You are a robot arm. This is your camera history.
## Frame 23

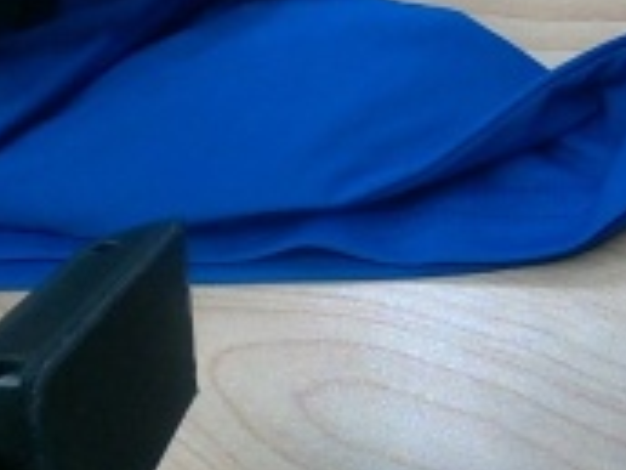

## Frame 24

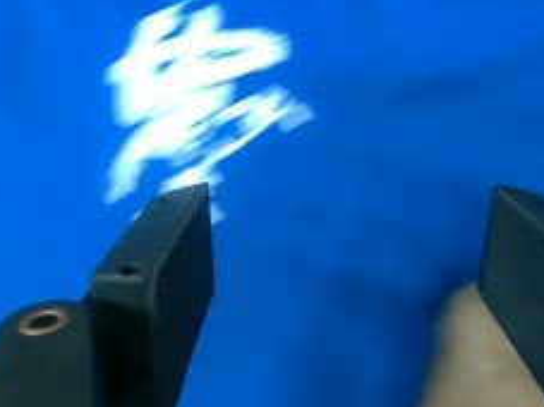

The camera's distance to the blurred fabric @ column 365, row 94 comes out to 16.0 centimeters.
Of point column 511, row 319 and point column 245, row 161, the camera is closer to point column 511, row 319.
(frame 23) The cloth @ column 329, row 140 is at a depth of 16.6 centimeters.
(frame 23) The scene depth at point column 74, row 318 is 7.7 centimeters.
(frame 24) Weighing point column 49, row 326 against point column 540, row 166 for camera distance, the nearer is point column 49, row 326.
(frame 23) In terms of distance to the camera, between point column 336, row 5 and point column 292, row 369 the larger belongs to point column 336, row 5.
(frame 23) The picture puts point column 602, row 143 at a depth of 15.0 centimeters.
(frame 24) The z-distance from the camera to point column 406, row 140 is 15.1 centimeters.
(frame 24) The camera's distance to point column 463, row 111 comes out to 14.1 centimeters.
